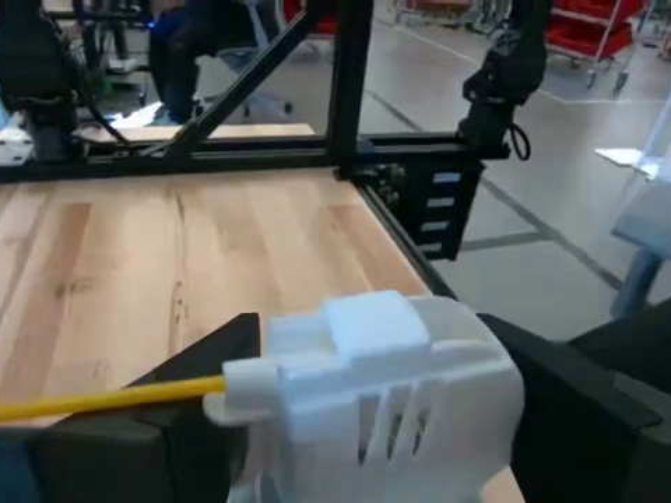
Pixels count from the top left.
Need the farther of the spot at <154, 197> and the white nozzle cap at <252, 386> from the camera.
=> the spot at <154, 197>
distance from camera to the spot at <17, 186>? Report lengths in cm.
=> 53.7 cm
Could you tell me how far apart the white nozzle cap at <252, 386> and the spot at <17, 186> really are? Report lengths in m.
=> 0.605 m
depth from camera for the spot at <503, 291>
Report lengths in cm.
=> 177.6 cm
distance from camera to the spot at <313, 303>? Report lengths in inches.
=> 16.1 in
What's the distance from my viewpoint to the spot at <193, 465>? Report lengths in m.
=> 0.069 m
